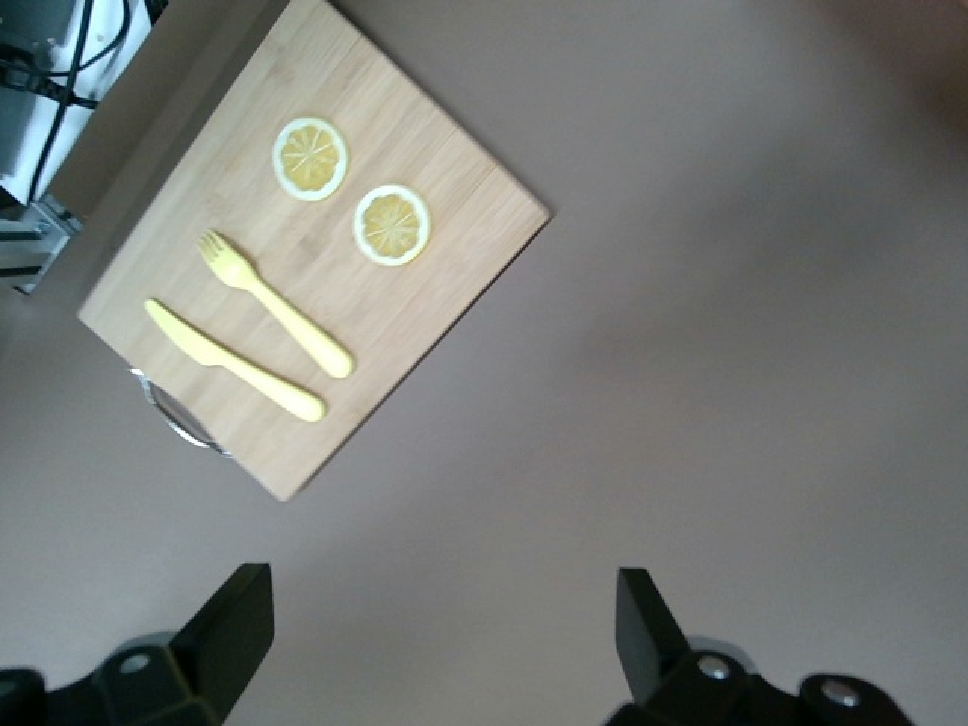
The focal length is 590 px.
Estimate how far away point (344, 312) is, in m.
0.461
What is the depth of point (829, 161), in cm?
40.5
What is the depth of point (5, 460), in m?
0.549
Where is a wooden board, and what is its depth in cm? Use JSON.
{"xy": [313, 67], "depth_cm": 42.4}
